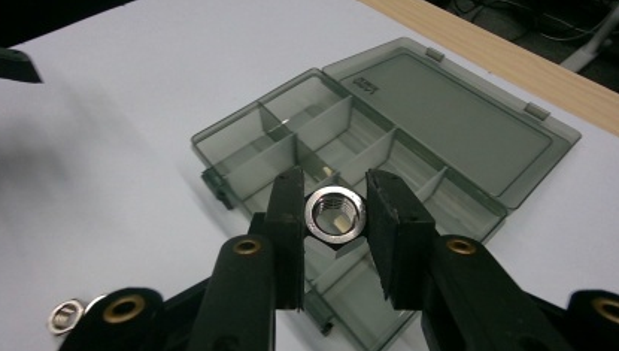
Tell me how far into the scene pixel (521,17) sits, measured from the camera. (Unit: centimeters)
approximately 157.9cm

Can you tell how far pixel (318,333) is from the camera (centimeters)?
approximately 21.0cm

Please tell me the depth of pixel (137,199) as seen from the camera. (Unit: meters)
approximately 0.270m

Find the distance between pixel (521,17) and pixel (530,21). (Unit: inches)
approximately 1.9in

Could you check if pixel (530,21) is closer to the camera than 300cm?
yes

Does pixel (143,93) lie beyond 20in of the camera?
no

